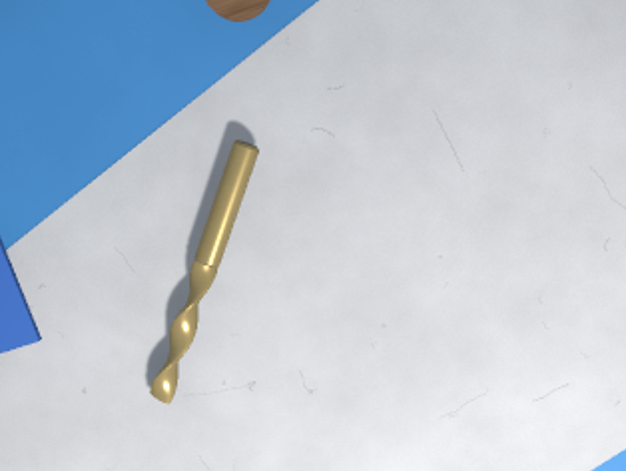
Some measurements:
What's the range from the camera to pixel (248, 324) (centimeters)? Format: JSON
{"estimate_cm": 40.2}
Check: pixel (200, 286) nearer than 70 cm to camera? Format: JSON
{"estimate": true}
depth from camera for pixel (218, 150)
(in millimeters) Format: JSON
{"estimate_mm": 386}
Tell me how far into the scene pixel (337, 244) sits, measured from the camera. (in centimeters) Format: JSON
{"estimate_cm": 39.7}
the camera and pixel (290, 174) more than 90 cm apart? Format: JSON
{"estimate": false}
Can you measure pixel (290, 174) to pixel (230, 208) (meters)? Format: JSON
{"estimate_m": 0.031}
